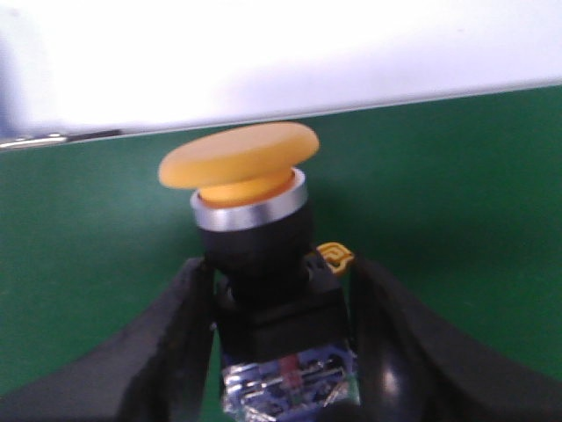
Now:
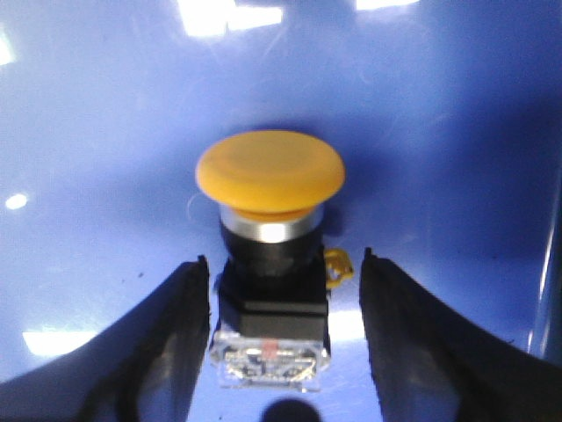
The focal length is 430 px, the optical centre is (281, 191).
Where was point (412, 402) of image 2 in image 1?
on the gripper
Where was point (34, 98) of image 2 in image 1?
out of view
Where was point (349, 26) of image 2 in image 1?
out of view
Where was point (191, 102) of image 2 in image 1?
out of view
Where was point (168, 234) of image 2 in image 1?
out of view
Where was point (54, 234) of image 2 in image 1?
out of view
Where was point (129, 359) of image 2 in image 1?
on the gripper
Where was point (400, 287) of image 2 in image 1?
on the gripper
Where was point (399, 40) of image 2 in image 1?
out of view
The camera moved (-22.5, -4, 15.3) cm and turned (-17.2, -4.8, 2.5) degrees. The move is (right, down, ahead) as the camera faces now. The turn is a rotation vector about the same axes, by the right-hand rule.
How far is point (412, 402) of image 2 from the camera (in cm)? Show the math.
Same point in image 1: it moves with the camera, so can't triangulate
Depth by eye ≈ 8.7 cm
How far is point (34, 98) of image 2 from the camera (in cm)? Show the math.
Same point in image 1: out of view, so can't triangulate
Depth by eye ≈ 12.8 cm
